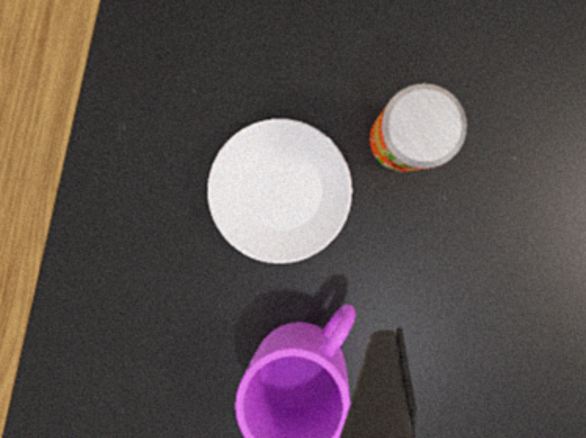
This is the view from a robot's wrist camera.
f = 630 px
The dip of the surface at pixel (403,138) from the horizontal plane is 1 degree.
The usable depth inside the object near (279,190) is 0.027 meters.
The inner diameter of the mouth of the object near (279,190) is 0.110 meters.
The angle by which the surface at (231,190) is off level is 47 degrees.
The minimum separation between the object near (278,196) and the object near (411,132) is 0.025 meters.
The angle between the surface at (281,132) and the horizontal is 51 degrees.
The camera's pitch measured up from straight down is 5 degrees.
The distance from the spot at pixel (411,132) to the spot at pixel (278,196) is 0.165 meters.
